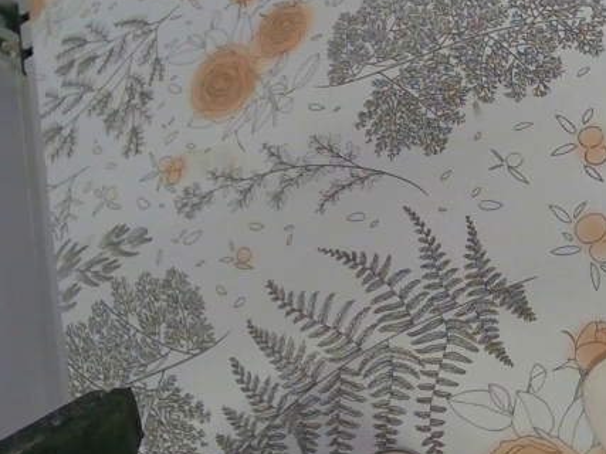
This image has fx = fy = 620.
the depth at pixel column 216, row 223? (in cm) Roughly 30.7 centimetres.
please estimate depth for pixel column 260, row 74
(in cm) Around 31.3 centimetres.
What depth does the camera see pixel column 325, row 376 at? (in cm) Pixel column 325, row 376 sits about 26.2 centimetres away.
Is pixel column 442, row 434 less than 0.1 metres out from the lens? No
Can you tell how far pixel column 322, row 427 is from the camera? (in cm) It's about 25.7 centimetres away.
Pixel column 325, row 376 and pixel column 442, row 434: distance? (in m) I get 0.055 metres.
